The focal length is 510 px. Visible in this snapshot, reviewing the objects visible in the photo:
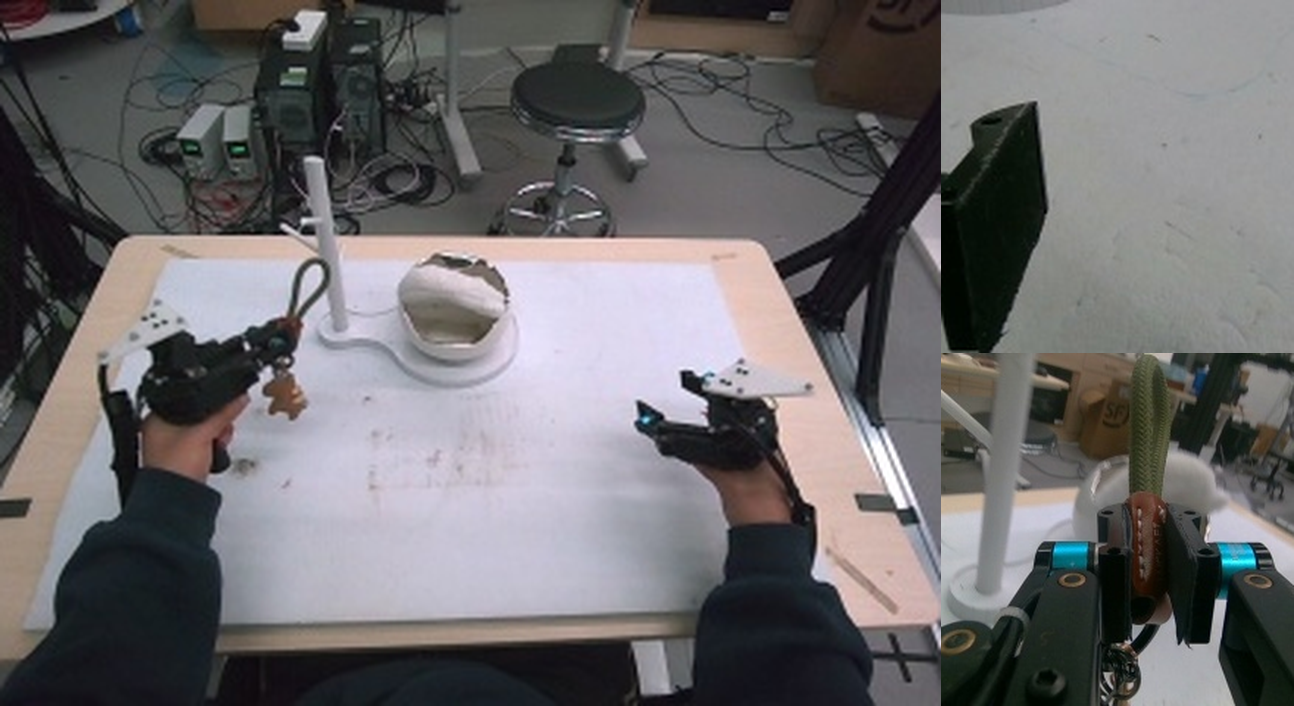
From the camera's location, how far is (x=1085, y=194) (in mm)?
193

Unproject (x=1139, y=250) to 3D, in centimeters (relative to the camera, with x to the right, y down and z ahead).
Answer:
(0.8, 2.6, 17.8)

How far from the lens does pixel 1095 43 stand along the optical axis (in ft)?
0.823

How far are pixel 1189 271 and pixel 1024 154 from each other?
0.287 feet

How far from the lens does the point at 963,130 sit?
0.209 m

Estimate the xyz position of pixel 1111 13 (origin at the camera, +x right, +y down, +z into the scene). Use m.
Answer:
(-0.002, -0.086, 0.268)

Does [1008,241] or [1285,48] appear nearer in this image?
[1008,241]

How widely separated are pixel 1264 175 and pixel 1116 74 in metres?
0.084

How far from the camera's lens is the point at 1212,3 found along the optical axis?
0.909ft

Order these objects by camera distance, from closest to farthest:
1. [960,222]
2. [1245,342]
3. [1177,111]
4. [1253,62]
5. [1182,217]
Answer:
[960,222]
[1245,342]
[1182,217]
[1177,111]
[1253,62]

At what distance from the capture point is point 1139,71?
23.8cm

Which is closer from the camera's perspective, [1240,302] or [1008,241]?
[1008,241]

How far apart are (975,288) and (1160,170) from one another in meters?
0.126

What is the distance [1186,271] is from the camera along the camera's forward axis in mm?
172

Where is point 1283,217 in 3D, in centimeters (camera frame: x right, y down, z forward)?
(6.2, 1.5, 18.7)

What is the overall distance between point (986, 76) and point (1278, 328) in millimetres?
161

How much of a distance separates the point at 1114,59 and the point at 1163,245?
104mm

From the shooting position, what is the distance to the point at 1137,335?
0.158 m

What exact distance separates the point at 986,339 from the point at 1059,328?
0.247 ft

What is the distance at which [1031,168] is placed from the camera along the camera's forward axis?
0.112 meters

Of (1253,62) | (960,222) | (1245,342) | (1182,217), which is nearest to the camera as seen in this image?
(960,222)

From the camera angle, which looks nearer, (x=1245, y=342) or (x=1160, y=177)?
(x=1245, y=342)

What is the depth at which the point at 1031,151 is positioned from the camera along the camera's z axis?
11.3 centimetres
